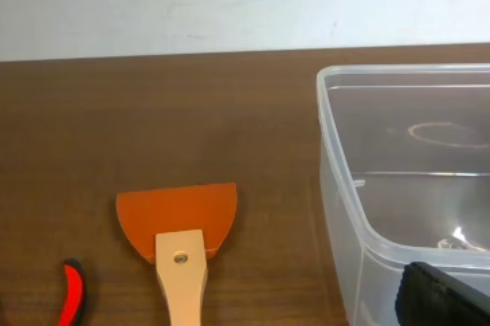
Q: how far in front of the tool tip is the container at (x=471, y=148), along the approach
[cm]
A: about 23.2cm
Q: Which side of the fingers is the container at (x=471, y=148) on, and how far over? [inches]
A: right: 8.6in
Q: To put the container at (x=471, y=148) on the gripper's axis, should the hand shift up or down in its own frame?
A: down
